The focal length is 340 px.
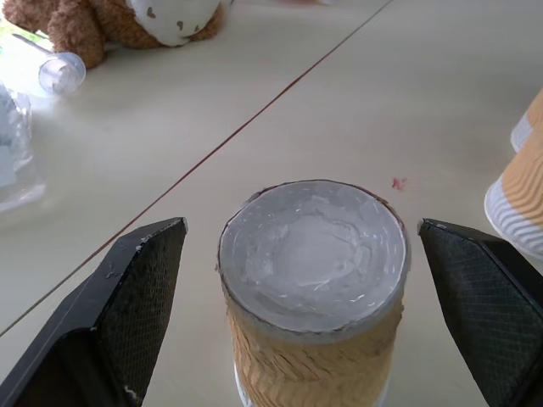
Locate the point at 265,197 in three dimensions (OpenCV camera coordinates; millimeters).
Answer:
(-2, -2, 106)

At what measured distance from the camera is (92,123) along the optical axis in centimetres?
30.5

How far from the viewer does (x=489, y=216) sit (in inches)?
7.71

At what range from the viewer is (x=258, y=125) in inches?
11.05

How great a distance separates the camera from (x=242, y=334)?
0.298 feet

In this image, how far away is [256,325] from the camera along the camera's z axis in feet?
0.268

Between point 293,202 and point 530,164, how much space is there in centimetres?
14.1

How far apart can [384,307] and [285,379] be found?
3.5 centimetres

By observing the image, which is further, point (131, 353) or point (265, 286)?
point (265, 286)

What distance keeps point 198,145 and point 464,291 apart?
0.228 metres

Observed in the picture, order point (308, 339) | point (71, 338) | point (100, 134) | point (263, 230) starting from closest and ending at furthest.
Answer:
point (71, 338) < point (308, 339) < point (263, 230) < point (100, 134)

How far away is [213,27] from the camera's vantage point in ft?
1.296

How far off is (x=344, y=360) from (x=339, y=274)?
2.1 cm

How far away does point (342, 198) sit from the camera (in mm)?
100

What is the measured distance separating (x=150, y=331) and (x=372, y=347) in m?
0.053

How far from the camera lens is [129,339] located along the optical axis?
6.4 cm

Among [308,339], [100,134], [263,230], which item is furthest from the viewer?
[100,134]

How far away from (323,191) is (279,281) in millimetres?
31

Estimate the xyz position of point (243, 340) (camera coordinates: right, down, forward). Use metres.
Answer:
(-0.008, 0.038, 0.092)

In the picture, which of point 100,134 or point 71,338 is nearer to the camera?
point 71,338

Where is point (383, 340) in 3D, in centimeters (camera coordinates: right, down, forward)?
(2.9, 3.5, 8.6)

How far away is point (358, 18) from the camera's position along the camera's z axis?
43.0 cm

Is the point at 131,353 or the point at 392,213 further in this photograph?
the point at 392,213
